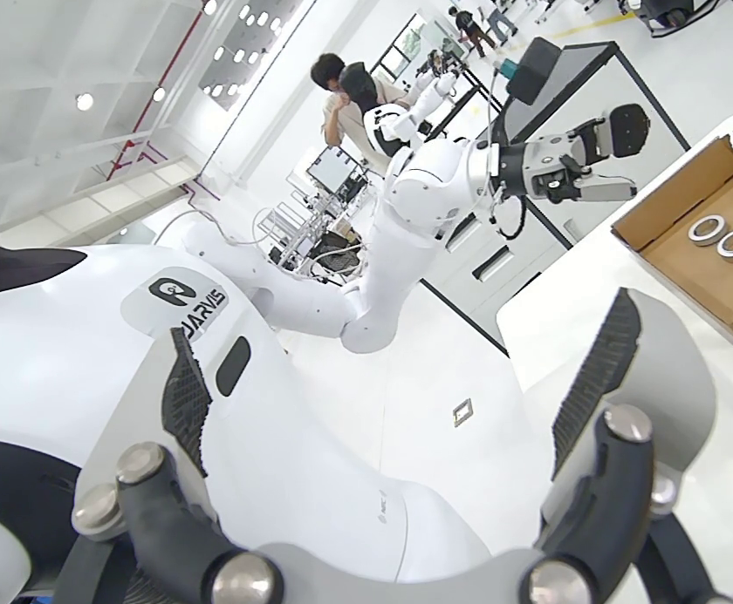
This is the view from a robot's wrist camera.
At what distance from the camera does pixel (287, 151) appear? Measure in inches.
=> About 222.0 in
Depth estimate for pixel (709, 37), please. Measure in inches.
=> About 91.8 in
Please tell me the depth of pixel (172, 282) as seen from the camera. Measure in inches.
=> About 14.0 in
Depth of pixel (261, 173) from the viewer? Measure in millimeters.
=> About 5853 mm
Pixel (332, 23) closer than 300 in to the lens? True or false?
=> True
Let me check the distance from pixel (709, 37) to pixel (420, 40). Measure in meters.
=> About 3.044 m
